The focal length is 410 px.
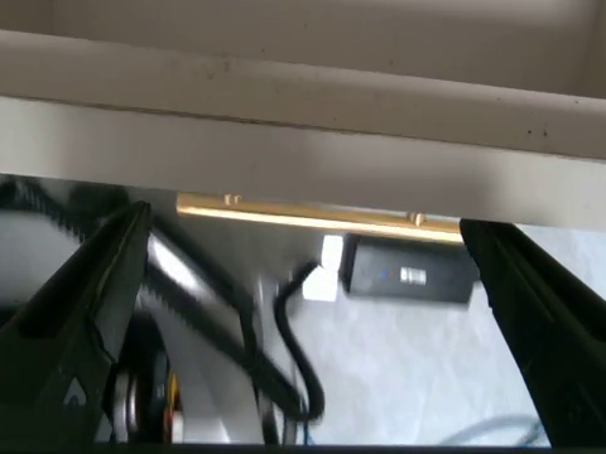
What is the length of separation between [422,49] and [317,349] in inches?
23.97

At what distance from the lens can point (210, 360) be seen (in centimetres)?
44.2

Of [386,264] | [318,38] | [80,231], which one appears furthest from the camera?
[386,264]

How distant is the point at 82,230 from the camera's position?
0.363 metres

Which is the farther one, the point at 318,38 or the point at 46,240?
the point at 46,240

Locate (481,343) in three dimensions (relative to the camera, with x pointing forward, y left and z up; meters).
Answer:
(0.773, -0.325, -0.213)

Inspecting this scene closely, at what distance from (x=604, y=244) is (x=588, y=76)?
64.2 centimetres

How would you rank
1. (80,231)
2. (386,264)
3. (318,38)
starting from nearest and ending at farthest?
(318,38) < (80,231) < (386,264)

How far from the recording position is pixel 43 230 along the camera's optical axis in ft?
1.280

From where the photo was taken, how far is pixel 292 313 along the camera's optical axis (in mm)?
728

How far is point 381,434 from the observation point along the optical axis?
83.1 centimetres

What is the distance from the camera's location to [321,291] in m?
0.717

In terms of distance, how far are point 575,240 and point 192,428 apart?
70.3cm

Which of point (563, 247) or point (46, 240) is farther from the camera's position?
point (563, 247)

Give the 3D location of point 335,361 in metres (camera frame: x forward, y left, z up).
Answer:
(0.765, -0.058, -0.247)

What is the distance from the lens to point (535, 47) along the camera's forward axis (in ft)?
0.839

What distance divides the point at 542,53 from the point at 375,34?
10.4 cm

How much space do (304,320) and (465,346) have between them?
300 millimetres

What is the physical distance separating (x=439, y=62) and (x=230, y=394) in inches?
15.60

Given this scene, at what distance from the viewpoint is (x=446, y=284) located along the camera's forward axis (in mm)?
716

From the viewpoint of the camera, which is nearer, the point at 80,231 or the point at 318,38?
the point at 318,38

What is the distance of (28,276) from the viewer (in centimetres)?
40.7

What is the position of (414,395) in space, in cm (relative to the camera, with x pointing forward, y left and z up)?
(80.3, -21.2, -32.2)
